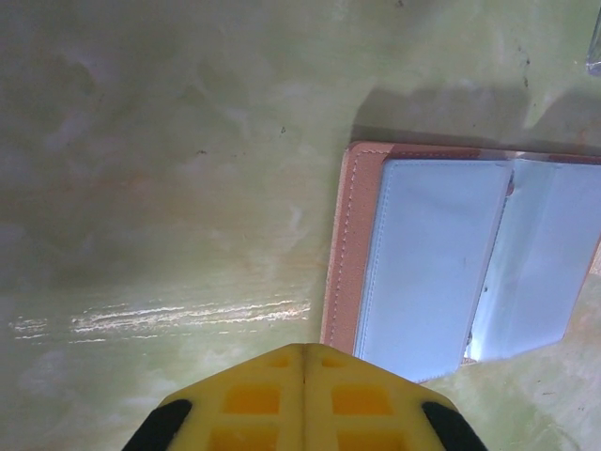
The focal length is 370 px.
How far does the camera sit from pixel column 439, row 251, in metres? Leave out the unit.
0.139
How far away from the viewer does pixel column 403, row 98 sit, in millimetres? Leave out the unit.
122
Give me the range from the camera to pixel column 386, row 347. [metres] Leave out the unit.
0.147
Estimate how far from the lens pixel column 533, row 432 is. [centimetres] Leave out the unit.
24.9
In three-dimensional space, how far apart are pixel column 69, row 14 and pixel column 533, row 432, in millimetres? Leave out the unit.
329
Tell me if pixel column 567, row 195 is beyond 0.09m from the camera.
yes
